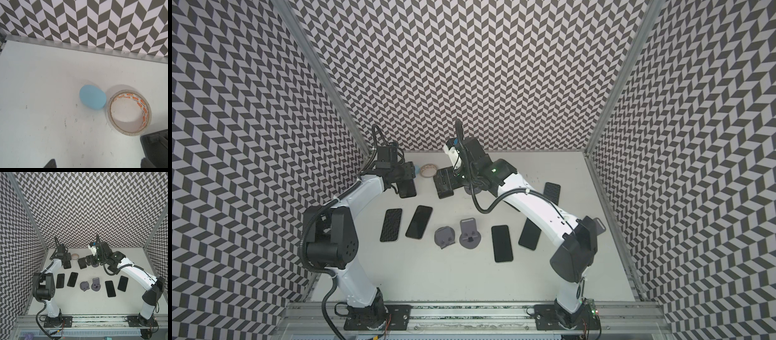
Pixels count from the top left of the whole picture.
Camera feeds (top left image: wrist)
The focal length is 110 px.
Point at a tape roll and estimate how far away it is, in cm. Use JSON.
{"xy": [146, 116], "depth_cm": 23.9}
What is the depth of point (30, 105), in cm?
24.9
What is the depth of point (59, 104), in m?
0.25
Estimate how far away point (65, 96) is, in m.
0.26
